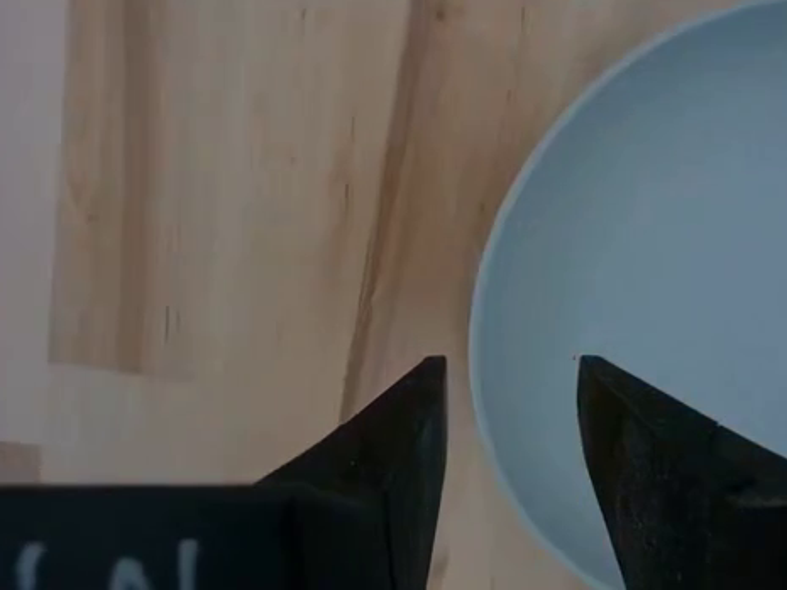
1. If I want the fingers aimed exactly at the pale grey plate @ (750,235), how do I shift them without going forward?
3.4 inches to the right, 0.4 inches up
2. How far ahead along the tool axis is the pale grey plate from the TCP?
Approx. 3.4 inches
